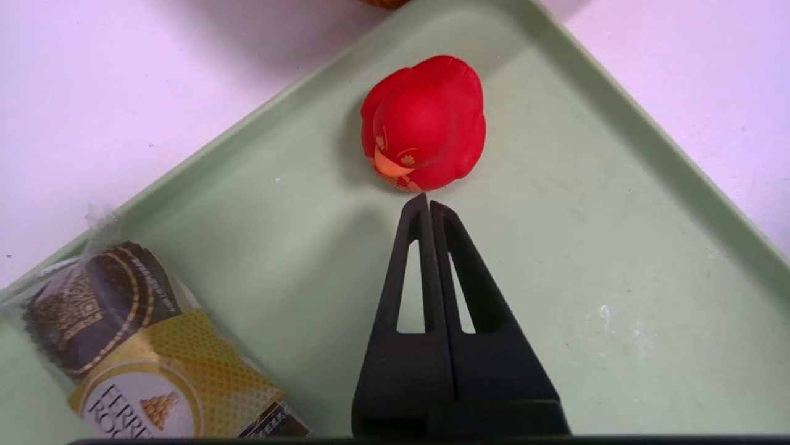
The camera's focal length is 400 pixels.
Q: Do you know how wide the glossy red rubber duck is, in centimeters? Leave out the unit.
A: 4
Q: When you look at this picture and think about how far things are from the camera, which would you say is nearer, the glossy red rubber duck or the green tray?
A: glossy red rubber duck
